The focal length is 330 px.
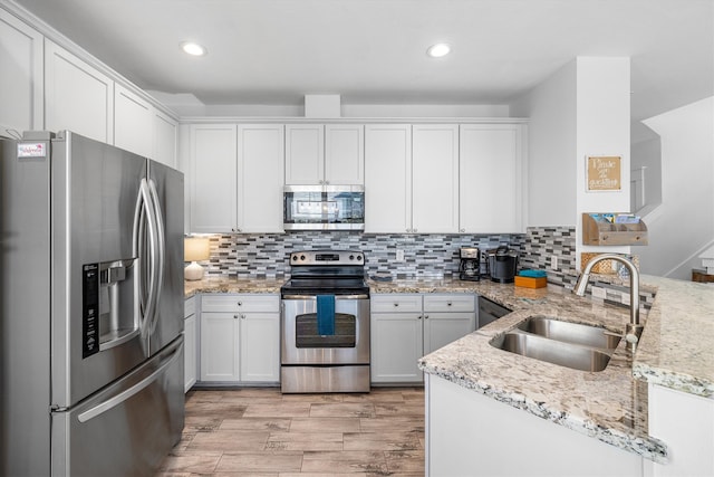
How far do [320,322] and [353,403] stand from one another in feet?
2.24

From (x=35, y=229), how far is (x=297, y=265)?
2075 millimetres

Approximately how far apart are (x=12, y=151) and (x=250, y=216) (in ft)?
6.08

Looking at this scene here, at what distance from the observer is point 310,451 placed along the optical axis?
6.73ft

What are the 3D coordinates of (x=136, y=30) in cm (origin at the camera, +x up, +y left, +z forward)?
(132, 140, 210)

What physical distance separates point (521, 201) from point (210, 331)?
306 centimetres

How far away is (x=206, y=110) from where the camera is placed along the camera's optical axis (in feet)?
11.1

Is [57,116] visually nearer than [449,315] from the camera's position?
Yes

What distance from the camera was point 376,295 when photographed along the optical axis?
2854 millimetres

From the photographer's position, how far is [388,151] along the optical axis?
311cm

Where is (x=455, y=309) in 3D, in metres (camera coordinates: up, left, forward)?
(-0.62, -0.86, 2.87)

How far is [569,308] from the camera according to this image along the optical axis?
6.51ft

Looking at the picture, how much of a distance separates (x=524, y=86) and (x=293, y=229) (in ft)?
8.03

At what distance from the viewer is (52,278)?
127 centimetres

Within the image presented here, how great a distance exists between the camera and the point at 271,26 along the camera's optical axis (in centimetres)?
205

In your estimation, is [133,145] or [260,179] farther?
[260,179]

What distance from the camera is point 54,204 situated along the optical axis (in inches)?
49.9

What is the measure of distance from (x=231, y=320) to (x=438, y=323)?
1790mm

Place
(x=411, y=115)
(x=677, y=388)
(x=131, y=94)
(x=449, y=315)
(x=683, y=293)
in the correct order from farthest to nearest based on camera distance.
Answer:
(x=411, y=115), (x=449, y=315), (x=131, y=94), (x=683, y=293), (x=677, y=388)

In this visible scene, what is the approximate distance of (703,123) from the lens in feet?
12.6

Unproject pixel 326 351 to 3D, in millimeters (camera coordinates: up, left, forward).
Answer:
(-940, 256, 2752)

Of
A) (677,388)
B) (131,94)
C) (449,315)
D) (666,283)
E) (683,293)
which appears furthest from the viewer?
(449,315)

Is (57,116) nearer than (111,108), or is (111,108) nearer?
(57,116)
